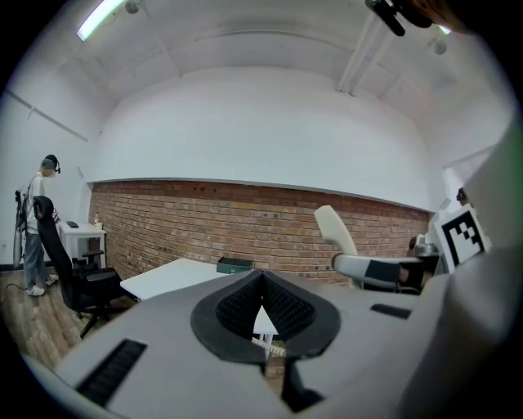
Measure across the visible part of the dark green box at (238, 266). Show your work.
Real span ≈ 24.4 cm
Edge pixels: (217, 264), (252, 268)
Span in the image = √((252 - 217)² + (268 - 264)²) = 35 px
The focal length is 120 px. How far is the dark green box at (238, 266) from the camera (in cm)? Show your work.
Depth = focal length · real span / span in the image = 120 · 24.4 / 35 = 83.7 cm
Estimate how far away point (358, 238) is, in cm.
98.0
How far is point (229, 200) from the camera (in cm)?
101.3
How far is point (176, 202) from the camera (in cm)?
100.9
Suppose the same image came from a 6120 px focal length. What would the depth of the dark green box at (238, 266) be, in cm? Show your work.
Depth = focal length · real span / span in the image = 6120 · 24.4 / 35 = 4266.5 cm
